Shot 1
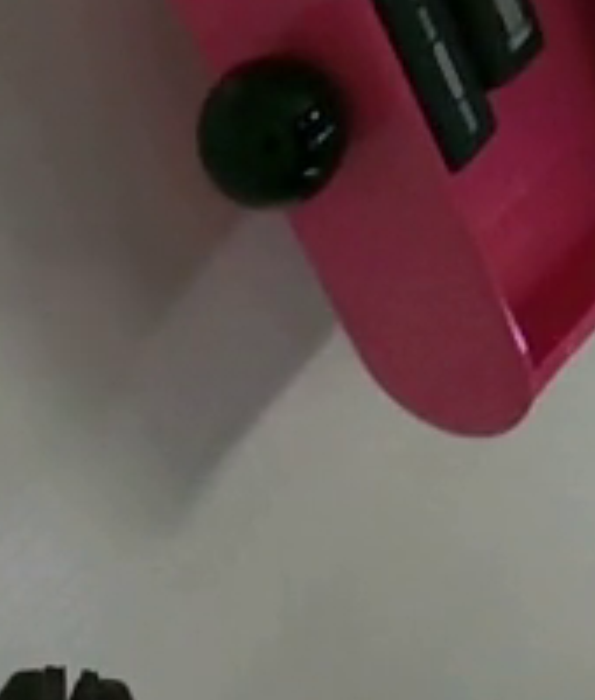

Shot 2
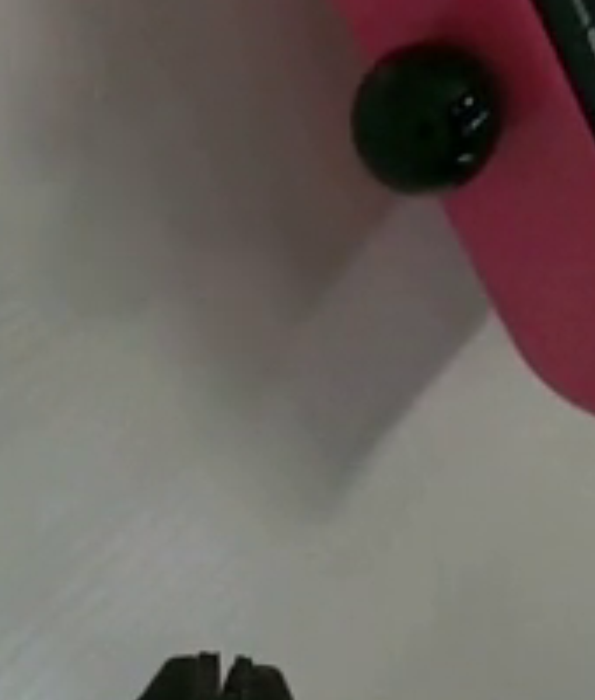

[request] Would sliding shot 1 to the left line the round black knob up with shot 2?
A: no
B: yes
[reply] A: no
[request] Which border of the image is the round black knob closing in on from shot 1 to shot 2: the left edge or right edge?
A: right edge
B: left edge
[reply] A: right edge
